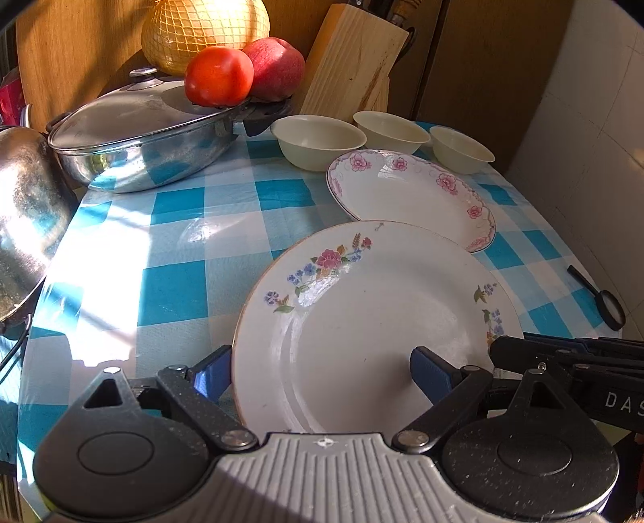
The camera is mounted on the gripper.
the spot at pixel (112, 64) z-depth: 11.7 in
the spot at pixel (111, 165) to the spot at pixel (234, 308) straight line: 7.6 in
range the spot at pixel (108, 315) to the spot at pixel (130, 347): 1.5 in
